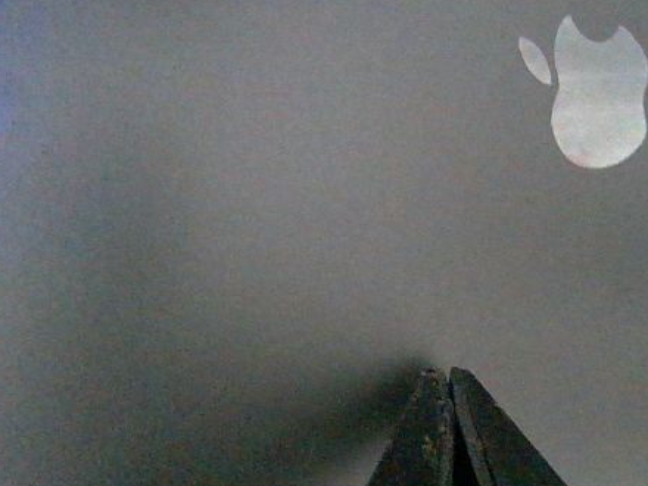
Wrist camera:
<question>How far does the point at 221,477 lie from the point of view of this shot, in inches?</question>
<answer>3.4in</answer>
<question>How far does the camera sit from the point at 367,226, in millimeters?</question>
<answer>96mm</answer>
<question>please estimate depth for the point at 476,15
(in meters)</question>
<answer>0.102m</answer>
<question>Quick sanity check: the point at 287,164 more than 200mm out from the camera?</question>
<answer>no</answer>
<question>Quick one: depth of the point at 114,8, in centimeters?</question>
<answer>8.1cm</answer>
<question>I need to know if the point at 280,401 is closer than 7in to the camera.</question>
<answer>yes</answer>
